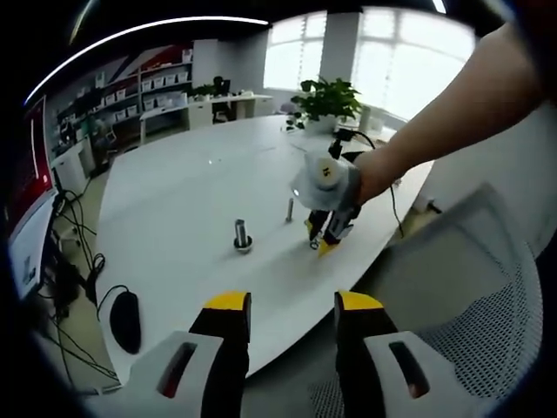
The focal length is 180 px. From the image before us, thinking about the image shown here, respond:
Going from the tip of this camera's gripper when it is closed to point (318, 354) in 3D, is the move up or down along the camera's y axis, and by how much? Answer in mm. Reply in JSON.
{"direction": "down", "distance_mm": 159}

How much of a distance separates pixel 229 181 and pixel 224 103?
12.498 feet

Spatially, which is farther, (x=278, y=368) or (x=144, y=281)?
(x=144, y=281)

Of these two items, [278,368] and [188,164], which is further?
[188,164]

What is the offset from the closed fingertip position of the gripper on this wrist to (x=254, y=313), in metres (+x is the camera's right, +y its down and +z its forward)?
(-0.051, 0.105, 0.122)

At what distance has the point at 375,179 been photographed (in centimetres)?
23.0

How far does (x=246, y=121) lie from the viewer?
1.14 metres

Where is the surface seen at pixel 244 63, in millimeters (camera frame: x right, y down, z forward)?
(-1230, -4078, 3719)

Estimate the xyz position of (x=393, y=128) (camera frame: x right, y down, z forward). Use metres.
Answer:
(1.463, -1.173, 2.099)

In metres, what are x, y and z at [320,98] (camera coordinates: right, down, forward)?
(0.175, -0.641, 0.895)

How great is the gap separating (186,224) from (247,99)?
11.240ft

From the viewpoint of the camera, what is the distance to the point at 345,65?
82.00 inches

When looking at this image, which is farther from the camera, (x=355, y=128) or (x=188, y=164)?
(x=355, y=128)

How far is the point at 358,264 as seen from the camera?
1.098ft

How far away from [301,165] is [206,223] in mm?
390

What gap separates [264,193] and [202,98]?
3.35 m

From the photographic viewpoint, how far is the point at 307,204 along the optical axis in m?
0.23

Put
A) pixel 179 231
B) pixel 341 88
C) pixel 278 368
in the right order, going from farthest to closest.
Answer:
1. pixel 341 88
2. pixel 179 231
3. pixel 278 368

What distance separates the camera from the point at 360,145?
944 millimetres

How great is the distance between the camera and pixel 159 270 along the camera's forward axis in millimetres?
273

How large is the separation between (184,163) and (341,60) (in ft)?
9.52

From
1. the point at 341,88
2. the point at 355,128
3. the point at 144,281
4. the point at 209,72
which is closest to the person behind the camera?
the point at 144,281

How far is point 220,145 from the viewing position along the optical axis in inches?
29.33

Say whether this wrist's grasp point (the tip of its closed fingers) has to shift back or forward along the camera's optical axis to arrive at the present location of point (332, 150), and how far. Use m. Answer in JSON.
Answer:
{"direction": "forward", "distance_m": 0.096}

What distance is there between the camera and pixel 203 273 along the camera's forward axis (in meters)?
0.29

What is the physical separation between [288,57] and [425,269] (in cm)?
424.3

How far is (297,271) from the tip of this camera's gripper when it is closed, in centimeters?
20.0
